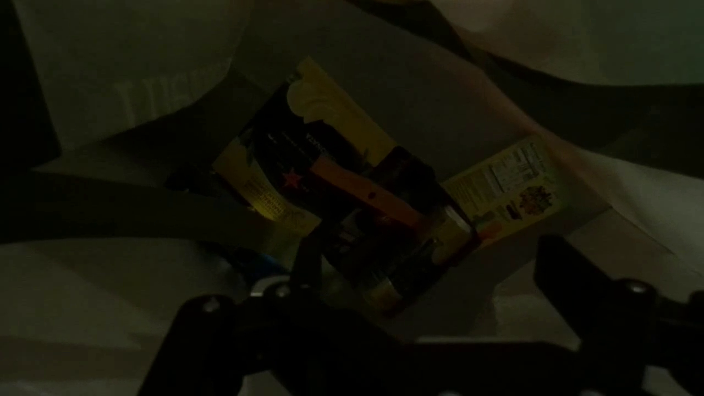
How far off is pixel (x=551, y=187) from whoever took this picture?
Pixel (x=551, y=187) sits about 45.6 centimeters away.
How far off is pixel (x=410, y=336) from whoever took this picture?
Pixel (x=410, y=336) sits about 52.1 centimeters away.
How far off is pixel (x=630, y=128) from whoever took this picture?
Pixel (x=630, y=128) sits about 17.0 centimeters away.
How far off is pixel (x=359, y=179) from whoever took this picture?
Pixel (x=359, y=179) sits about 40.7 centimeters away.
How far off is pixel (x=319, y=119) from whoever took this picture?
Pixel (x=319, y=119) sits about 39.9 centimeters away.
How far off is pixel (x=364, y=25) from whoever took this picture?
Pixel (x=364, y=25) sits about 45.6 centimeters away.
